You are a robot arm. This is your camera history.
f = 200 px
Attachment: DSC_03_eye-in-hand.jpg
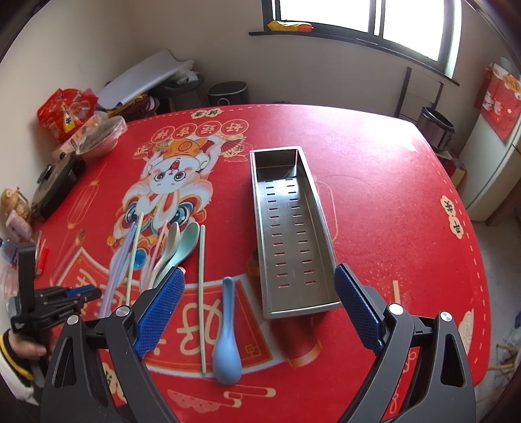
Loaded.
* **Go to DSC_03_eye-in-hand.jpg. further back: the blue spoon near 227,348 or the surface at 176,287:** The blue spoon near 227,348.
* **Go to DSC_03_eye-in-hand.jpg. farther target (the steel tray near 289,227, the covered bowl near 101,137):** The covered bowl.
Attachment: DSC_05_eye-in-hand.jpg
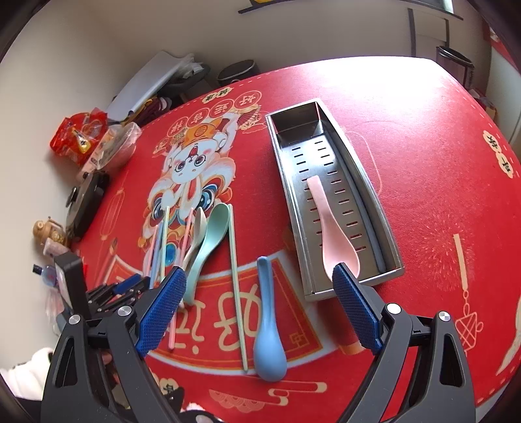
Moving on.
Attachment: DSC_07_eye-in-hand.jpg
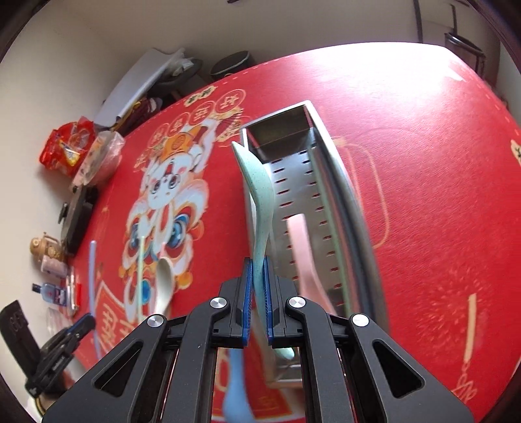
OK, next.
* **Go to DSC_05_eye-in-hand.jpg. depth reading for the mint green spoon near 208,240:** 26.7 cm.
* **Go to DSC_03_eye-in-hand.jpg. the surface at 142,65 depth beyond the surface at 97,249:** 46.1 cm.
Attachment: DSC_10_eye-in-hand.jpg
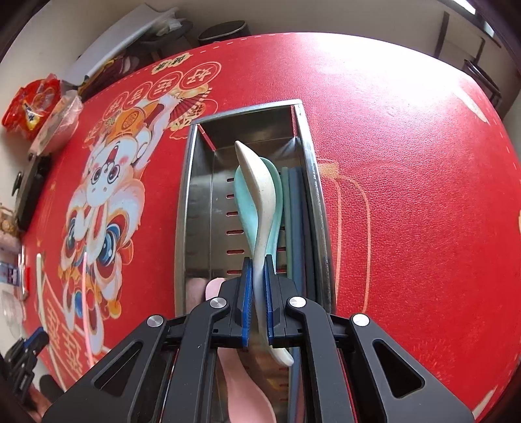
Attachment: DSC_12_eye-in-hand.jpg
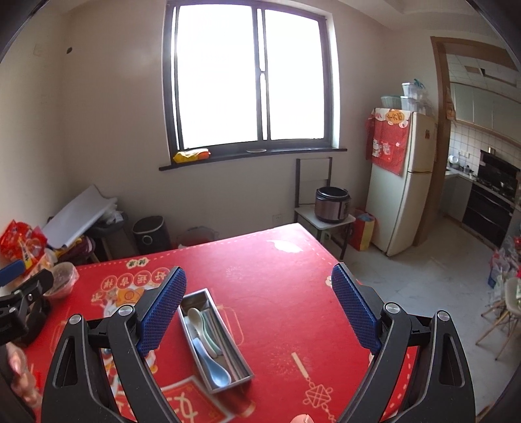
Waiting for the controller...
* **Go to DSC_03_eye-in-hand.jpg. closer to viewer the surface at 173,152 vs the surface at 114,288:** The surface at 114,288.
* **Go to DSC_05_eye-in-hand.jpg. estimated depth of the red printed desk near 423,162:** 20.7 cm.
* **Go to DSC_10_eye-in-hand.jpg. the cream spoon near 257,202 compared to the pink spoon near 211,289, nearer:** The cream spoon.
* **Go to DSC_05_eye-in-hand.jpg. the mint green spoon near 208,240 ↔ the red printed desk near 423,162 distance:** 32.9 cm.
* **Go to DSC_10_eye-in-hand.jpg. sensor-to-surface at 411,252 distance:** 12.6 cm.
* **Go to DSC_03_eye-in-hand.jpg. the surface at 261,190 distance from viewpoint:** 35.4 cm.
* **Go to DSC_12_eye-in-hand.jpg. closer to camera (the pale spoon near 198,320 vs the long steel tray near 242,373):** The long steel tray.
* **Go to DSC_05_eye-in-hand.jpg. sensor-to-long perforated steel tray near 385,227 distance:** 16.4 cm.
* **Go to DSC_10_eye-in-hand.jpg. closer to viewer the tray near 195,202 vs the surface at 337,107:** The tray near 195,202.
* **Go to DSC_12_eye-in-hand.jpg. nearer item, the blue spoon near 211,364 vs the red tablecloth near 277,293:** The blue spoon.
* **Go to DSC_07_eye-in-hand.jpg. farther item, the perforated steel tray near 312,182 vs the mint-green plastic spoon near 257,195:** The perforated steel tray.
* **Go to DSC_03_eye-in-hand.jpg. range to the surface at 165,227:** 32.2 cm.
